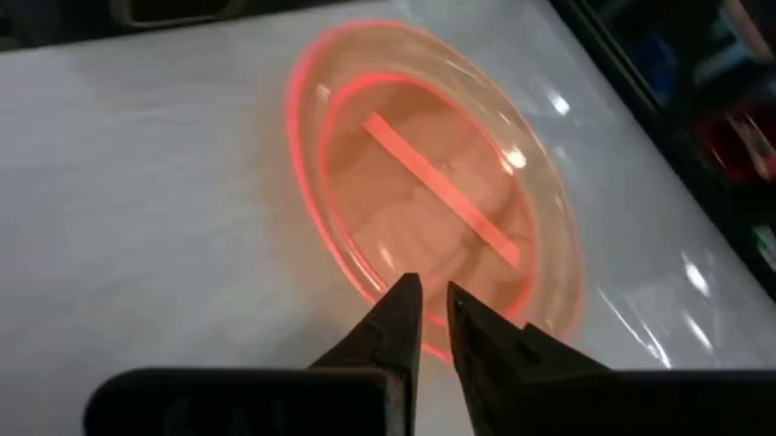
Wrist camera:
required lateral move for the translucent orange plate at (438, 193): right
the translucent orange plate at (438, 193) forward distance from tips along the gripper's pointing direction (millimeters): 71
